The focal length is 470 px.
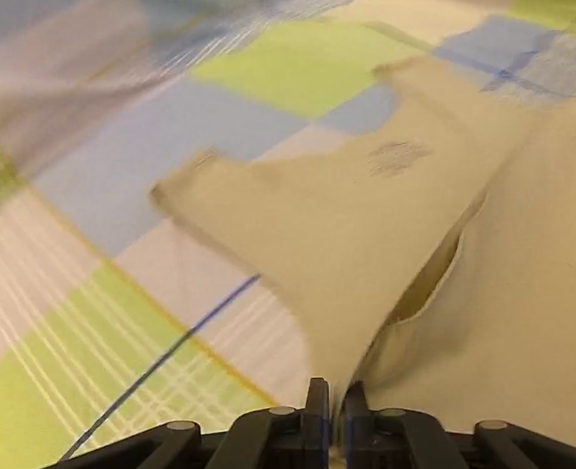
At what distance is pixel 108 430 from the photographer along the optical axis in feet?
0.57

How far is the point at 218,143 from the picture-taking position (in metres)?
0.31

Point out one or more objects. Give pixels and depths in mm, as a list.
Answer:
- beige shirt (564, 267): 198 mm

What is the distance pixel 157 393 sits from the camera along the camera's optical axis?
18.4 centimetres

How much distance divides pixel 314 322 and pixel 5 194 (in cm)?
25.0

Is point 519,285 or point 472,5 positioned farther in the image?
point 472,5

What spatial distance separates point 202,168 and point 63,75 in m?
0.14

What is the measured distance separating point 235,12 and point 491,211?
0.33 metres

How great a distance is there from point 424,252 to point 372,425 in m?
0.13

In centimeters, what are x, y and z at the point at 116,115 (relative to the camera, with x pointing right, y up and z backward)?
(-13.8, 9.7, -34.8)

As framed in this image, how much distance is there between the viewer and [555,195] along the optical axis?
234mm

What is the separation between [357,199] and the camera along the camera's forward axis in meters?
0.25

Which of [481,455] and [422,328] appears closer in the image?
[481,455]

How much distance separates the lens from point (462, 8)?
456 millimetres

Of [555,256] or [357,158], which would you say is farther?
[357,158]

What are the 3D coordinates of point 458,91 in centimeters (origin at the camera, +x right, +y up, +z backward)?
(13.0, 11.4, -33.4)

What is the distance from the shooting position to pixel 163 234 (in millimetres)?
250

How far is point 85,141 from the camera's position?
0.33 meters
